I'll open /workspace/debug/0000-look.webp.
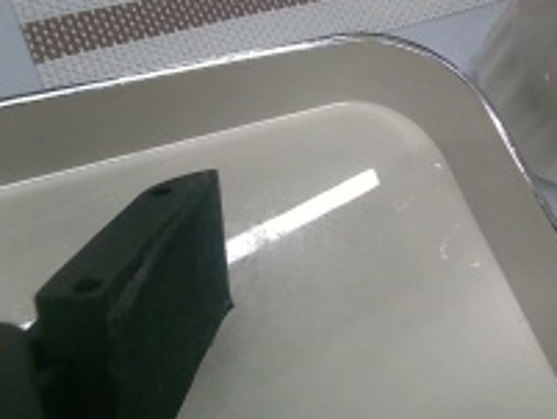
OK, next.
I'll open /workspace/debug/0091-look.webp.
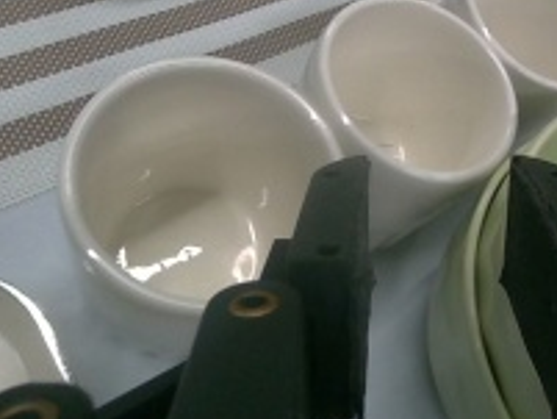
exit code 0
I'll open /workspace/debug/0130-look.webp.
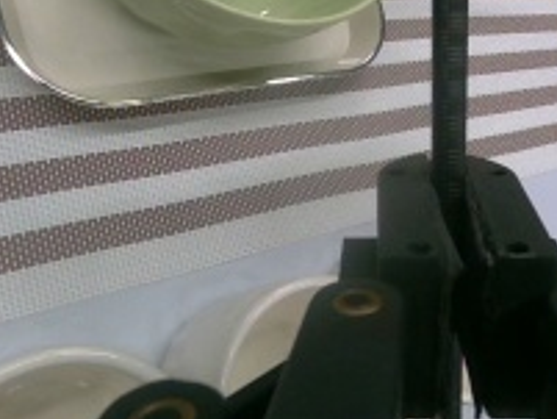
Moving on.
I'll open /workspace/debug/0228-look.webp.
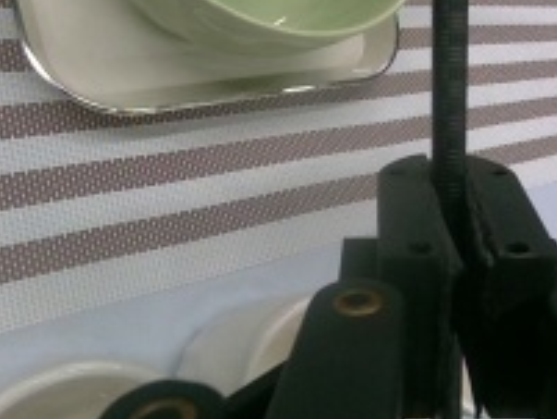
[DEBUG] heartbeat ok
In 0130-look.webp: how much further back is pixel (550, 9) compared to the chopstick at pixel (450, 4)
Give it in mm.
Something like 260mm.
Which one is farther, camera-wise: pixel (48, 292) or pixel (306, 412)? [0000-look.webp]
I think pixel (306, 412).
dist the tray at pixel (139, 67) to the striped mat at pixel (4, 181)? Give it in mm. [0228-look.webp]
Around 59mm.
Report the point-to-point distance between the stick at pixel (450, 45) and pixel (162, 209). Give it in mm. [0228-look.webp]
Close to 158mm.
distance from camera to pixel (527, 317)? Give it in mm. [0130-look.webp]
Roughly 75mm.
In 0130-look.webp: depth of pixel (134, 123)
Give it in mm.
Roughly 231mm.
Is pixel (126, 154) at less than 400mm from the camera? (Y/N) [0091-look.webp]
Y
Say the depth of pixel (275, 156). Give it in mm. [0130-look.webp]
Estimated at 252mm.
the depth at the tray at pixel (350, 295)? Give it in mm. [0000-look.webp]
It's about 137mm away.
